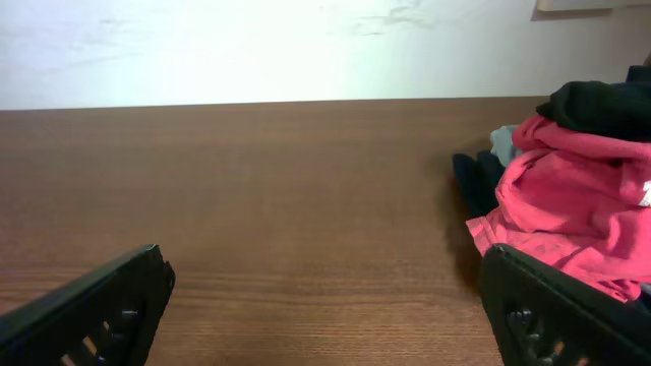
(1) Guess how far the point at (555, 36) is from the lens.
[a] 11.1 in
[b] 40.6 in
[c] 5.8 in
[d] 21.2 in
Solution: d
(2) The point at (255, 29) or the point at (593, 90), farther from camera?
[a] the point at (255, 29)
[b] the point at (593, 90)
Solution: a
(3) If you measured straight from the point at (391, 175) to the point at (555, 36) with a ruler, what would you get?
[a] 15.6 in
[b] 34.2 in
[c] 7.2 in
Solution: a
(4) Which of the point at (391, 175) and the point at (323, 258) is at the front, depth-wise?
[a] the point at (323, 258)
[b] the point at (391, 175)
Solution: a
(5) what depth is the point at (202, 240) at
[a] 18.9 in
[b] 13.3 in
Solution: b
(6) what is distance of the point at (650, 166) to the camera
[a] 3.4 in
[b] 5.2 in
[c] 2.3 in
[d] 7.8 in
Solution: d
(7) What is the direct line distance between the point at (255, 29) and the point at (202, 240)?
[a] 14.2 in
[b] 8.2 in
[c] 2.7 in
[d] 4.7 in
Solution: a
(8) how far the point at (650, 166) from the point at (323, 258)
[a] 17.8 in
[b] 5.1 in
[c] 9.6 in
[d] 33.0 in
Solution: c
